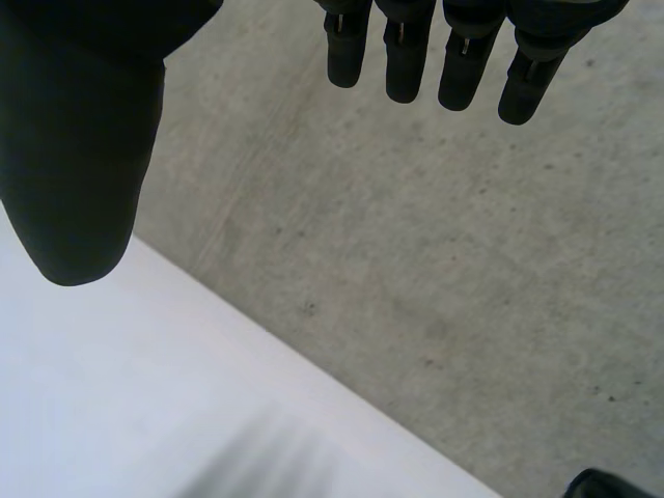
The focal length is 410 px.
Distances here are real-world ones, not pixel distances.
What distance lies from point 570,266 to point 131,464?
0.578 metres

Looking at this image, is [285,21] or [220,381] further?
[285,21]

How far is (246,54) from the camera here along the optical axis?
2.253ft

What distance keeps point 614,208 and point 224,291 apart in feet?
1.986

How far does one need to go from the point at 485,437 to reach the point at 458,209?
1.125 feet

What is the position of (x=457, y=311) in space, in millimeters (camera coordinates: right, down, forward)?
(193, 99, 613)

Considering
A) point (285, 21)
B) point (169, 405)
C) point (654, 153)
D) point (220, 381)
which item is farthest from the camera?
point (285, 21)

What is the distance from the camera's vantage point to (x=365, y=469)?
461 mm

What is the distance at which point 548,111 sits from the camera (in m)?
0.583

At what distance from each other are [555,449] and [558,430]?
0.096 feet

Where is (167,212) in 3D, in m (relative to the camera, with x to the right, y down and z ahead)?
(-0.285, -0.059, 0.722)

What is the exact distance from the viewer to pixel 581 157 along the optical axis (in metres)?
0.574

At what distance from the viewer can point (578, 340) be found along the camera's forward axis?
0.575 m

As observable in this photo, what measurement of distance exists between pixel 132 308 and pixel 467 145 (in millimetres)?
512

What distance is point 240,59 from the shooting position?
68.9cm

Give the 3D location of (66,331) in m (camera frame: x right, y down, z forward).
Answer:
(-0.250, 0.082, 0.388)

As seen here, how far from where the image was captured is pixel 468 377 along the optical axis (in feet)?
1.999

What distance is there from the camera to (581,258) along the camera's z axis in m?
0.574

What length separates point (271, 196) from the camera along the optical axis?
67.8cm

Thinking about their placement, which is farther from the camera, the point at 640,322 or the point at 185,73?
the point at 185,73

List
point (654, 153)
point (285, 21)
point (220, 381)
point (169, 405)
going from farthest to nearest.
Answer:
point (285, 21)
point (654, 153)
point (220, 381)
point (169, 405)

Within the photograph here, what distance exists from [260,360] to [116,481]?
0.957 feet
